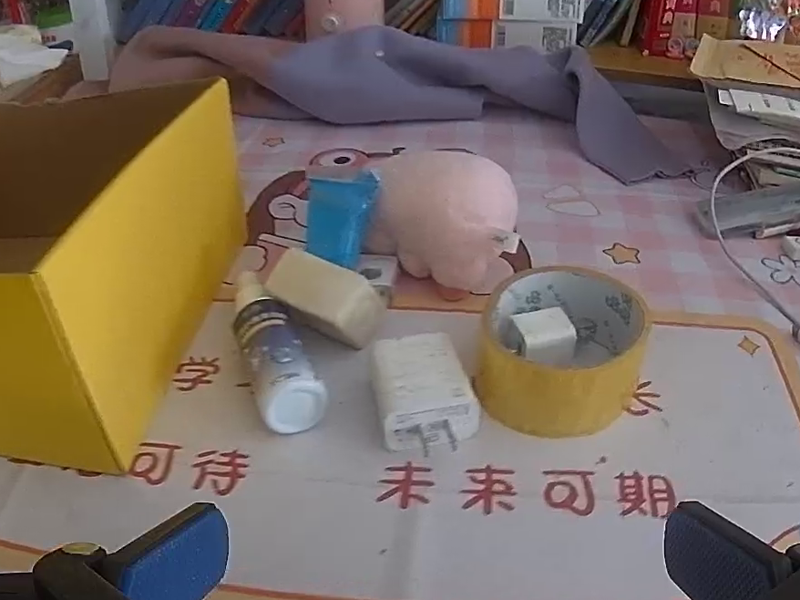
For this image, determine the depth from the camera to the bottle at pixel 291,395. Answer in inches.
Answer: The bottle at pixel 291,395 sits about 12.0 inches away.
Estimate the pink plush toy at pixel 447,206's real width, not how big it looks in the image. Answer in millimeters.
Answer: Something like 81 millimeters.
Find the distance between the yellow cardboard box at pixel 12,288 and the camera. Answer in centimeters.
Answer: 22.3 centimeters, roughly.
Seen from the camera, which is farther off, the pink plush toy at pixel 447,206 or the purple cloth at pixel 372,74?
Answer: The purple cloth is the farther one.
